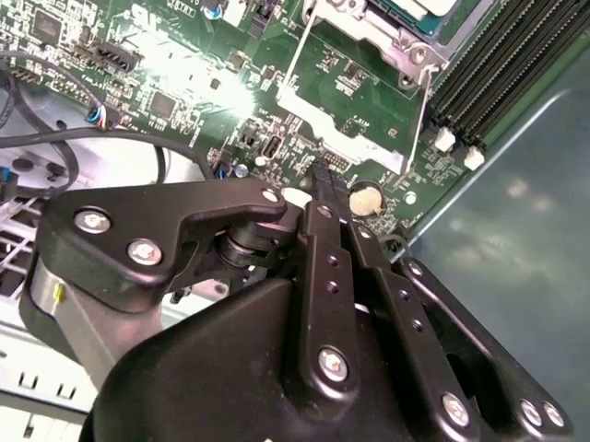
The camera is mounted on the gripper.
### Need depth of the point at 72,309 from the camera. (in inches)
approximately 3 inches

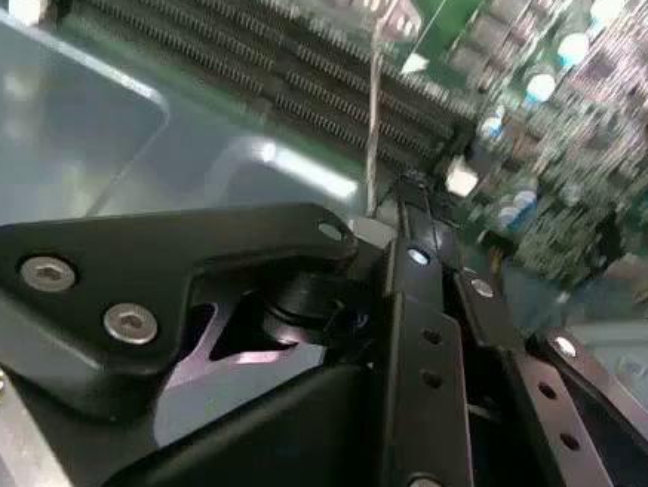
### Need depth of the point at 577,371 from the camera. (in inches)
approximately 4 inches

